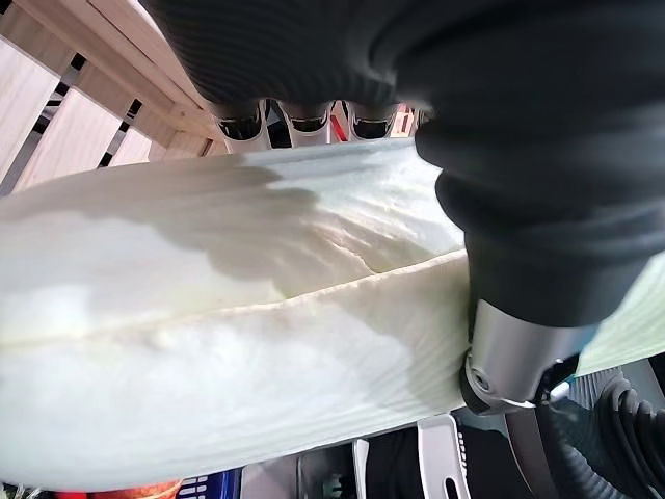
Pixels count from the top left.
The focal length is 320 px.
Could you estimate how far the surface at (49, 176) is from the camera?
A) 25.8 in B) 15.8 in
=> B
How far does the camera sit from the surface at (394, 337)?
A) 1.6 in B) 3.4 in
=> B
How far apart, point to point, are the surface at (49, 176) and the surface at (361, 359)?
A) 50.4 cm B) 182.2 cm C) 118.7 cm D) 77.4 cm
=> A
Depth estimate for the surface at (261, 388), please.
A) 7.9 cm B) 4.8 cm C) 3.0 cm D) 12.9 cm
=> A
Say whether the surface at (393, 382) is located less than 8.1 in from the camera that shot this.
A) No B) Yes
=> B
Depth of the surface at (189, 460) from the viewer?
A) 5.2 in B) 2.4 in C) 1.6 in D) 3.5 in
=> D
